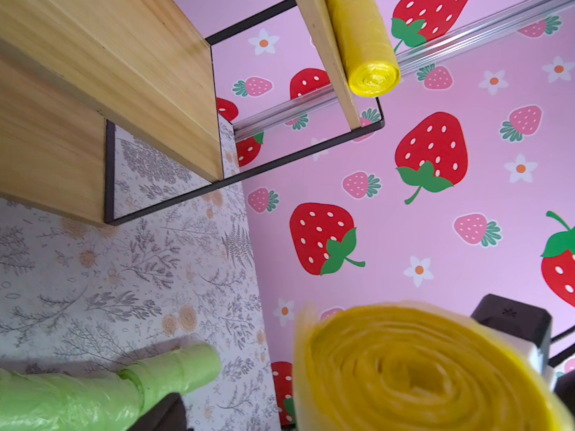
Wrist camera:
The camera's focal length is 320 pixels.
Give the 3D distance separating the spot at (129, 25) and the spot at (8, 4). (in m) No need to be exact. Answer: 0.11 meters
Quick one: depth of the spot at (77, 214)? (in m) No need to be exact. Answer: 0.41 meters
Between the spot at (107, 226) and the spot at (8, 162), what's closest to the camera? Answer: The spot at (8, 162)
